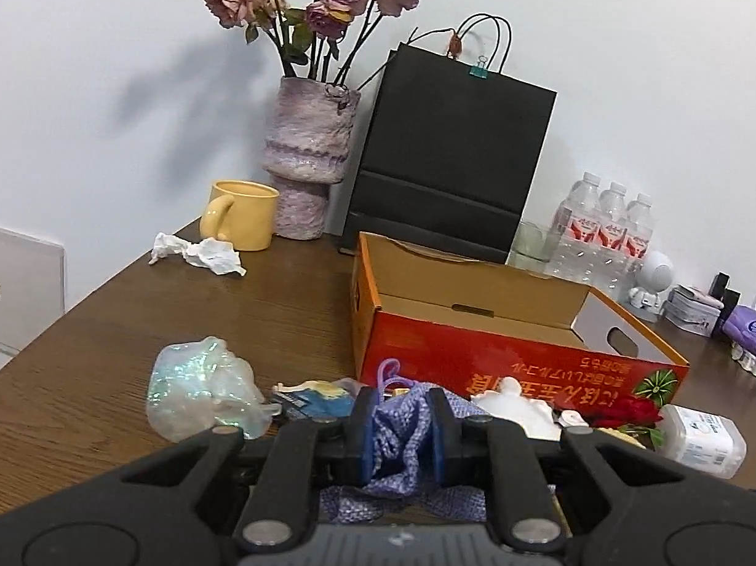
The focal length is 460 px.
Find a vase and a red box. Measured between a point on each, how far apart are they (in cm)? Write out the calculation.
Vase: pixel (307, 141), depth: about 61.7 cm
Red box: pixel (550, 319), depth: about 61.0 cm
Offset across the image: about 42.0 cm
Depth offset = 61.7 - 61.0 = 0.7 cm
Straight-line distance = sqrt(offset across the image^2 + depth offset^2) = sqrt(42.0^2 + 0.7^2) = 42.0 cm
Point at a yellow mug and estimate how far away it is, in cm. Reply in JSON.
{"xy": [239, 216], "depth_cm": 55.7}
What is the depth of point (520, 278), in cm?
58.0
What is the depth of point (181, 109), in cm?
69.8
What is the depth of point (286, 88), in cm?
60.4
